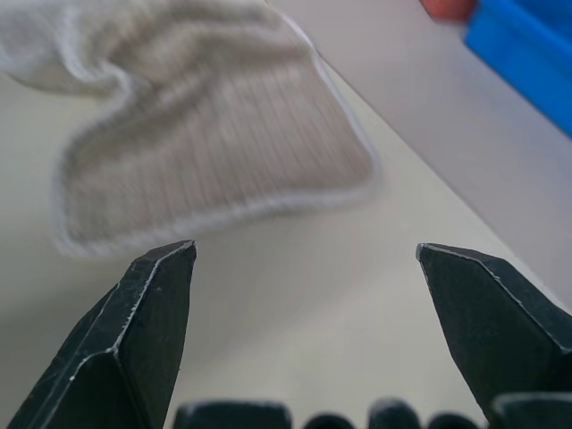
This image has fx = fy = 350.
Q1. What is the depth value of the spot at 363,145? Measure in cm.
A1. It's roughly 27 cm from the lens.

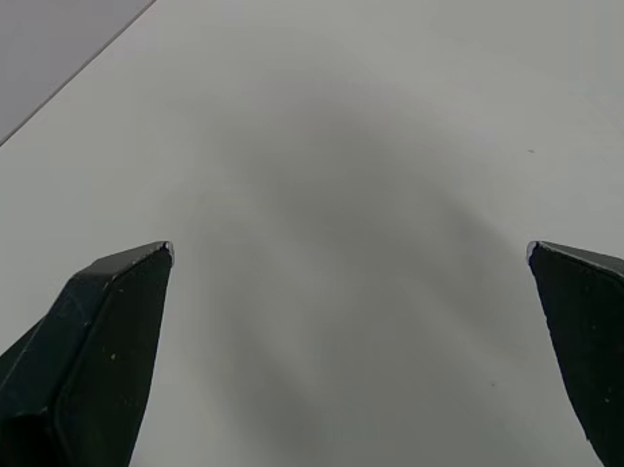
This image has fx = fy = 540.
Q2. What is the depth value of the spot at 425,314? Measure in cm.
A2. It's roughly 15 cm from the lens.

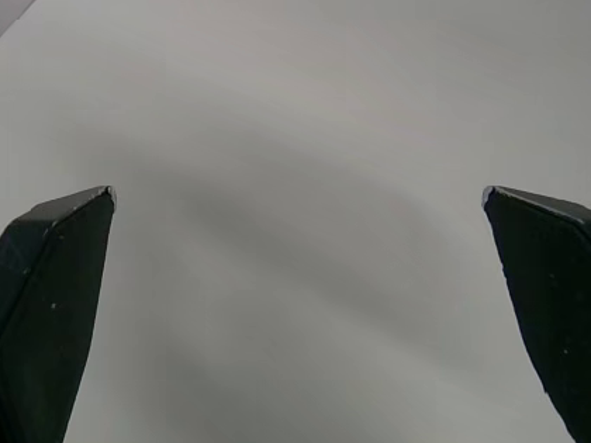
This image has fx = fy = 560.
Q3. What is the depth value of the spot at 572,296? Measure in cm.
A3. It's roughly 8 cm from the lens.

